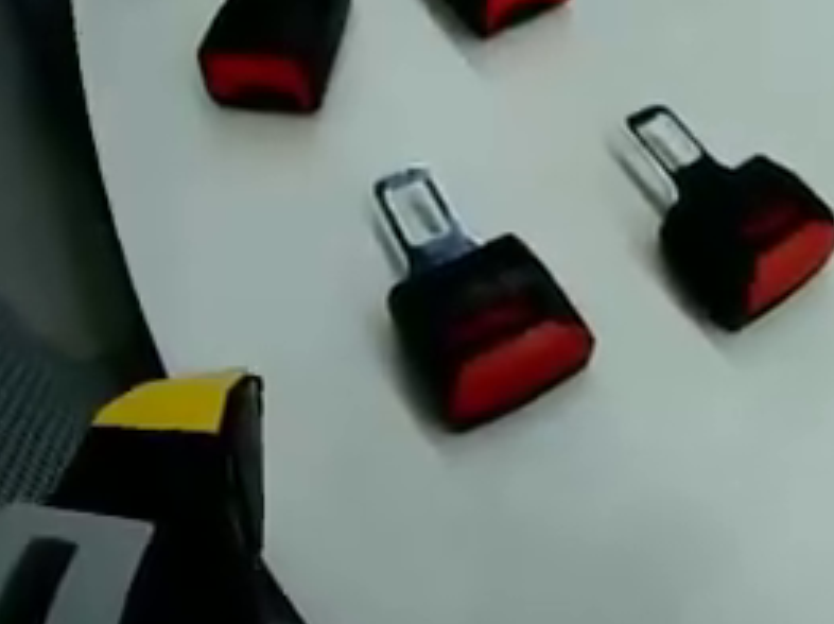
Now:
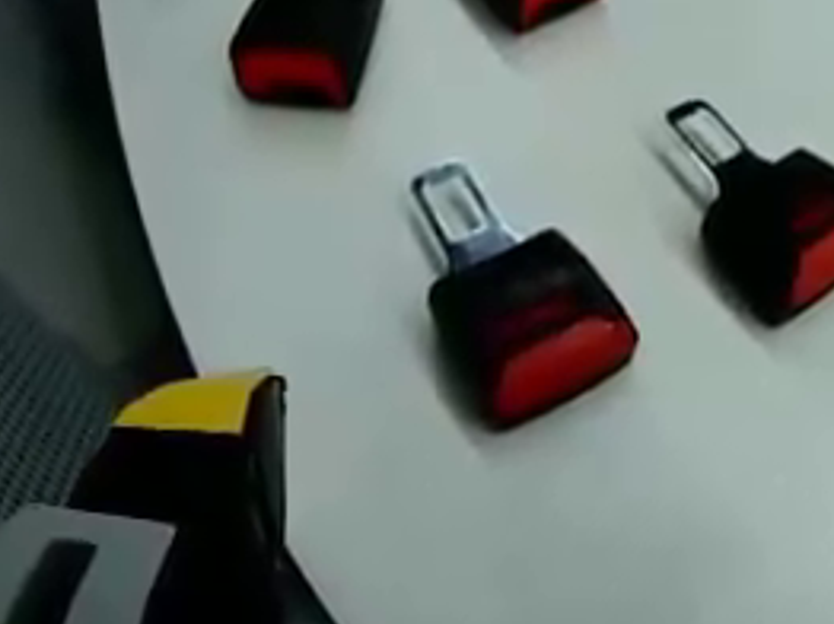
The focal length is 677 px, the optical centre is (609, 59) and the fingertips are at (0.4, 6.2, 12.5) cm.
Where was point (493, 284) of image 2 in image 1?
[452, 287]
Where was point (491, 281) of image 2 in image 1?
[451, 284]
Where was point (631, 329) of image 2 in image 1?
[587, 333]
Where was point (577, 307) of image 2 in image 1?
[533, 311]
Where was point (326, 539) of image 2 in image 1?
[297, 540]
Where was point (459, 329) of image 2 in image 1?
[419, 332]
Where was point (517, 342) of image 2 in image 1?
[475, 345]
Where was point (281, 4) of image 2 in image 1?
[249, 9]
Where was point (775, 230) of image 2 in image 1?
[731, 236]
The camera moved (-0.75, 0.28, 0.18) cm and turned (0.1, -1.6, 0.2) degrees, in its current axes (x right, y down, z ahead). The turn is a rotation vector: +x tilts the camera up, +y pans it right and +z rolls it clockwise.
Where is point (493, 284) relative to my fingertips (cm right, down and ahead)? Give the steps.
Match in image 1: (452, 287)
Lens distortion: too large to triangulate
Estimated depth ≈ 18.9 cm
Right of the camera ≈ -3.4 cm
Down from the camera ≈ 6.6 cm
From the fingertips = (right, down, depth) − fingertips = (-3.4, 6.6, 18.9) − (0.4, 6.2, 12.5) = (-3.8, 0.4, 6.4) cm
Between the fingers? no
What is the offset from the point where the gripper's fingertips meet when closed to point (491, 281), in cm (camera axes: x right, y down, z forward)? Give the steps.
Match in image 1: (451, 284)
Lens distortion: too large to triangulate
Estimated depth ≈ 19.0 cm
Right of the camera ≈ -3.5 cm
Down from the camera ≈ 6.5 cm
From the fingertips = (right, down, depth) − fingertips = (-3.5, 6.5, 19.0) − (0.4, 6.2, 12.5) = (-3.9, 0.3, 6.5) cm
Between the fingers? no
